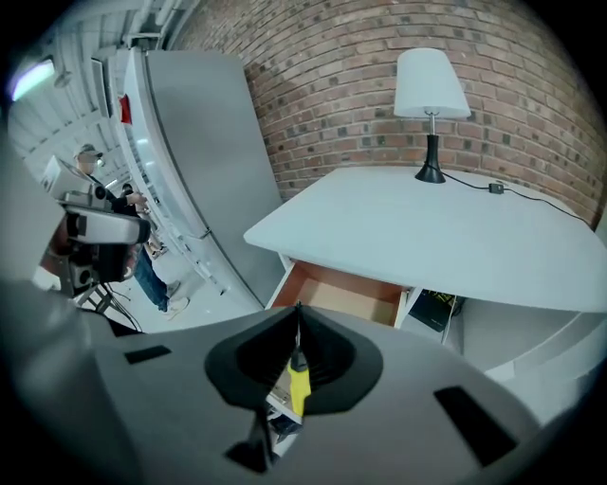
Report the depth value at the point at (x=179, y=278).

Approx. 144.9 cm

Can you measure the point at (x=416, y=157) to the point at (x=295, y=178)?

Approx. 65.2 cm

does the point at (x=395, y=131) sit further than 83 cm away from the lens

No

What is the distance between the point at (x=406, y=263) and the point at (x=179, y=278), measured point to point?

Approx. 219.4 cm

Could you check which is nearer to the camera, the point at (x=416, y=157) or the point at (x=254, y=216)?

The point at (x=416, y=157)

